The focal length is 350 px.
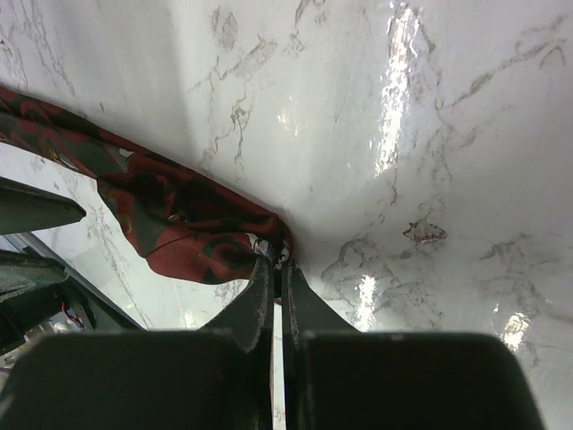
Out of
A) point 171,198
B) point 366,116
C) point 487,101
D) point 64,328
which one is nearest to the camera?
point 487,101

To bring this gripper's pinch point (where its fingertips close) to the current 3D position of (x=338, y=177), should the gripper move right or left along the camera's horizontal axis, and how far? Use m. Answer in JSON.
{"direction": "right", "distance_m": 0.020}

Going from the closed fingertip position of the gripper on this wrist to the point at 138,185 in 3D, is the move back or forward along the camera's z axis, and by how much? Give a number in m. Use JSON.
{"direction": "forward", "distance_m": 0.026}

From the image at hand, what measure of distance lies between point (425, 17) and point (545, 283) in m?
0.075

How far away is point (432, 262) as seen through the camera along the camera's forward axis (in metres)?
0.112

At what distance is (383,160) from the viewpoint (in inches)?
4.18

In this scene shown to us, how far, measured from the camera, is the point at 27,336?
19.20 inches

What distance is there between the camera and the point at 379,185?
0.111m

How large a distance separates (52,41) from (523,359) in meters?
0.273

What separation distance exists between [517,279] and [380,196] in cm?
4.5

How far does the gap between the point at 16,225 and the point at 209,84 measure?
0.122 m

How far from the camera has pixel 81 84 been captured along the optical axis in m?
0.205

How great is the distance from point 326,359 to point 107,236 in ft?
1.009

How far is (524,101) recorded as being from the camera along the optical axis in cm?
7.8

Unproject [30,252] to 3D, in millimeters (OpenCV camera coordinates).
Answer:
(-380, 54, 519)

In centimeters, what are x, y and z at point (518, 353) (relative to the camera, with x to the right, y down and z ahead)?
(7.2, 4.2, 10.7)

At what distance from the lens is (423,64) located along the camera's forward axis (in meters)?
0.087

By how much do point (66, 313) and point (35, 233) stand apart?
0.414 feet

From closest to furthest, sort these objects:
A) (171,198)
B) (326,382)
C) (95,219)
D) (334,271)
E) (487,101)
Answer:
(326,382), (487,101), (334,271), (171,198), (95,219)

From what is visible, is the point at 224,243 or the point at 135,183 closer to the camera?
the point at 224,243

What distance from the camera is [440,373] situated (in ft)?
0.102

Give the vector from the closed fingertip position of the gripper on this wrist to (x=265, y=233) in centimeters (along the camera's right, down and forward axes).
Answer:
(-0.6, -1.4, -0.5)

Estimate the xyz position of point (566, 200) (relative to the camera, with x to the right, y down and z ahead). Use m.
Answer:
(0.066, -0.004, 0.081)

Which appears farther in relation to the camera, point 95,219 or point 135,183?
point 95,219

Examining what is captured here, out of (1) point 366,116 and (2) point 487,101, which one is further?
(1) point 366,116

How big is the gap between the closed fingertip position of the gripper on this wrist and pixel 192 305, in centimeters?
12.6

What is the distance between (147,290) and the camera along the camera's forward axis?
297 mm
